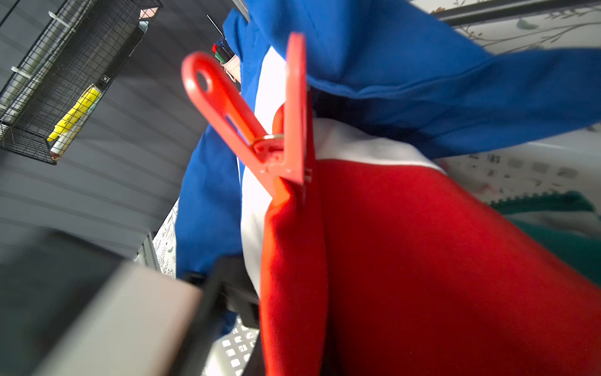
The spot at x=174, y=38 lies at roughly 57.0 cm from the camera.
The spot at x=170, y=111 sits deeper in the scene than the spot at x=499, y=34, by 36.0 cm.
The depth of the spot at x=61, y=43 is 44.0 cm.
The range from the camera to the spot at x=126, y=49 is 40.6 cm.
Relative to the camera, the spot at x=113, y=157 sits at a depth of 56.5 cm.
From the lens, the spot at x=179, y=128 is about 64.2 cm away.
